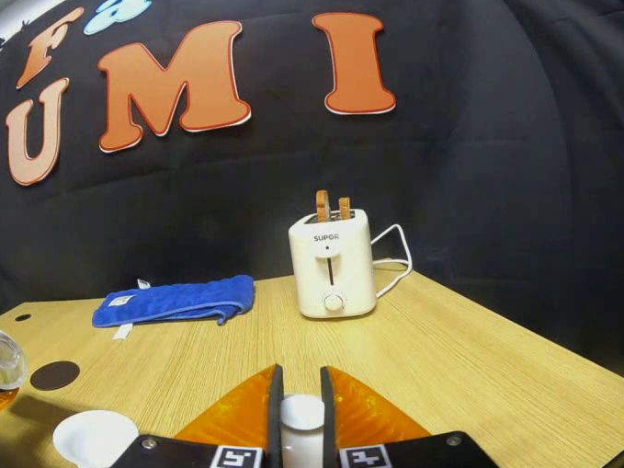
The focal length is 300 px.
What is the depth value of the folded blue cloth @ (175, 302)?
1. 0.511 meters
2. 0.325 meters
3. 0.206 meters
1. 0.511 meters
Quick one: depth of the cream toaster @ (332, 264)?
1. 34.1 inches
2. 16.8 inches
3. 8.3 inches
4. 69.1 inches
2. 16.8 inches
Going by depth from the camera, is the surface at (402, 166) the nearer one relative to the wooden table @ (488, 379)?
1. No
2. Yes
1. No
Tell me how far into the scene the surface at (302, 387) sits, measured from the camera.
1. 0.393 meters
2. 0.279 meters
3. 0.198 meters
2. 0.279 meters
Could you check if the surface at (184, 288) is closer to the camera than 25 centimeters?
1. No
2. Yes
1. No
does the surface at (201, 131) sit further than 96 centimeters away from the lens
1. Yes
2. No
2. No
